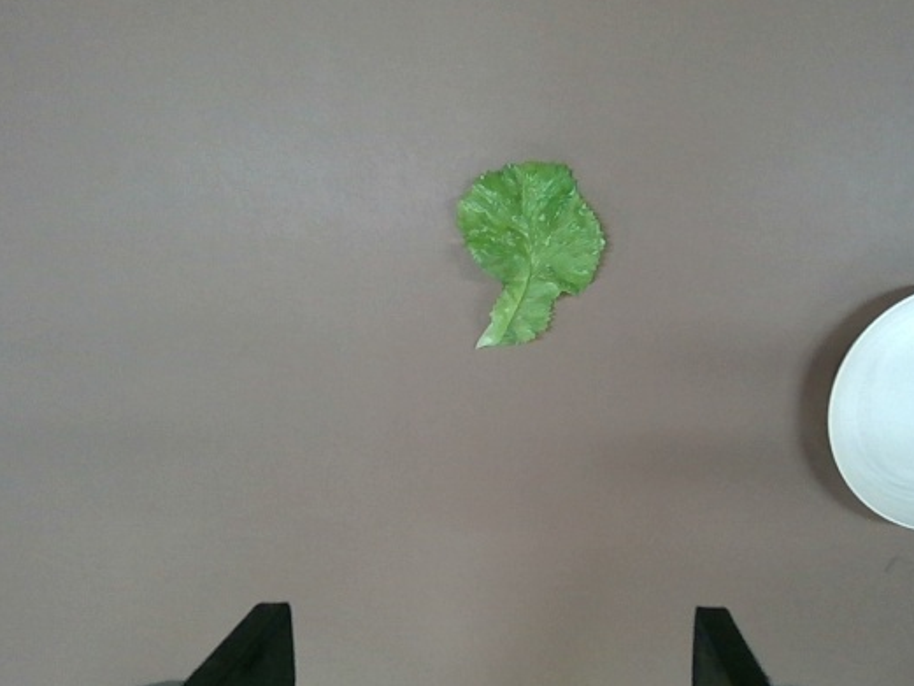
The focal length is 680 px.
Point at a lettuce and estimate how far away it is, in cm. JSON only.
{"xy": [532, 230], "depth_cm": 59.0}
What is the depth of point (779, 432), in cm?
62.5
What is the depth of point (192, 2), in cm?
56.9
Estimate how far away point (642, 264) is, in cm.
59.9
